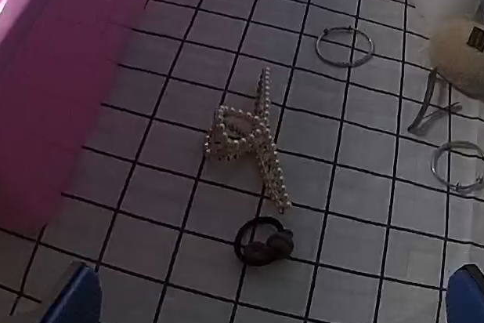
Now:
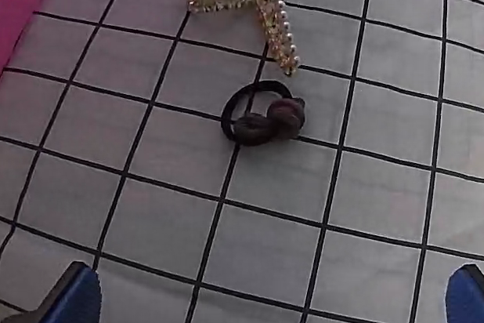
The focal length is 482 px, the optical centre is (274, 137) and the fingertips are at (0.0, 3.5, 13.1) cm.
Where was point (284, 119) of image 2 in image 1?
[278, 247]
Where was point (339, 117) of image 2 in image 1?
[316, 242]
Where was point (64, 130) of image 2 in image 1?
[117, 249]
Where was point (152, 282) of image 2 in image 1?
out of view
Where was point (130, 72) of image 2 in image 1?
[163, 204]
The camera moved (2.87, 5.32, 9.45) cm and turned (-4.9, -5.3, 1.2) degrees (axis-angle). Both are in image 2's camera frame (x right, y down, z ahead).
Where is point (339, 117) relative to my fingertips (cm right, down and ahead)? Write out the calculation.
Match in image 1: (316, 242)
Lens distortion: small
Without the rotation = (316, 242) rotated by (4.9, 5.3, -1.2) degrees = (362, 199)
Parallax in y = 199 - 117 = 82 px
Pixels from centre = 199 - 137 = 62 px
Depth = (focal length * move down - pixels from centre * move ahead) / parallax = (482 * 5.32 - 62 * 9.45) / 82 = (2564.24 - 585.9) / 82 = 1978.34 / 82 = 24.1 cm
Right of the camera = (x - centre x) * depth / focal length = (339 - 274) * 24.1 / 482 = 3.2 cm
Down from the camera = (y - centre y) * depth / focal length = (117 - 137) * 24.1 / 482 = -1.0 cm
Offset = (right, down, depth) - fingertips = (3.2, -1.0, 24.1) - (0.0, 3.5, 13.1) = (3.2, -4.5, 11.0) cm
Between the fingers? no
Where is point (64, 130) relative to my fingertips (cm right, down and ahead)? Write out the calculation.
Match in image 1: (117, 249)
Lens distortion: large, but it mostly cancels out here
Without the rotation = (117, 249) rotated by (4.9, 5.3, -1.2) degrees = (169, 207)
Parallax in x = 169 - 64 = 105 px
Pixels from centre = 169 - 274 = -105 px
Depth = (focal length * move right - pixels from centre * move ahead) / parallax = (482 * 2.87 - (-105) * 9.45) / 105 = (1383.34 - (-992.25)) / 105 = 2375.59 / 105 = 22.6 cm
Right of the camera: about -10.6 cm
Down from the camera: about -0.3 cm
Offset = (right, down, depth) - fingertips = (-10.6, -0.3, 22.6) - (0.0, 3.5, 13.1) = (-10.6, -3.8, 9.5) cm
Between the fingers? no
